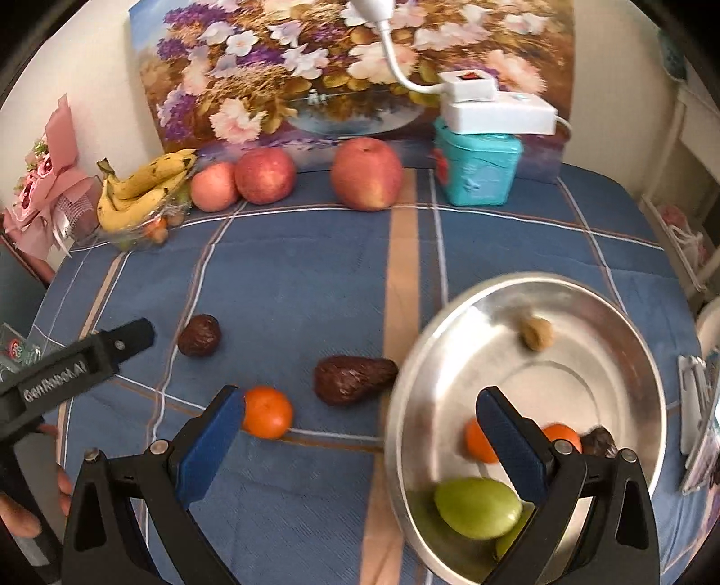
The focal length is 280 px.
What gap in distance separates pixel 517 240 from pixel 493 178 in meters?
0.068

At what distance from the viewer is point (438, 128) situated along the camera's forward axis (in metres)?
0.229

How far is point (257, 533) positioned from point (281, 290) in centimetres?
19.9

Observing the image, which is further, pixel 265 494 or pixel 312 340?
pixel 312 340

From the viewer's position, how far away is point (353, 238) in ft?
0.830

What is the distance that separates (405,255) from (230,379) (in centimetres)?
17.8

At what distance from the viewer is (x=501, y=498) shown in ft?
0.366

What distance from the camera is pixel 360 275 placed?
0.228m

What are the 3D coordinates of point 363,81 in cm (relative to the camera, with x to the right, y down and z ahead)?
(0.6, -25.8, 23.5)

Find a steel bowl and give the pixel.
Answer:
(627,327)

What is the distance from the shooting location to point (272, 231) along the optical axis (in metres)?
0.275

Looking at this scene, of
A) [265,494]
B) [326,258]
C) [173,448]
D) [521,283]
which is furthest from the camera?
[326,258]

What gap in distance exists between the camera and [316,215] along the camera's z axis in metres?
0.279

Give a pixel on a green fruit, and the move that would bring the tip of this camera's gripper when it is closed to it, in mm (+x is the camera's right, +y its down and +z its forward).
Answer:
[477, 507], offset (64, 73, -17)

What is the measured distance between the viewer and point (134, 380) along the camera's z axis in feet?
0.673

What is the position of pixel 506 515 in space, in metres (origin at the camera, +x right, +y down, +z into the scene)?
(0.082, 0.115, 0.105)

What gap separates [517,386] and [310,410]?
0.491ft

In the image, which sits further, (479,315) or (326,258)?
(326,258)

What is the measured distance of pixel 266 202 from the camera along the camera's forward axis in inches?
11.82
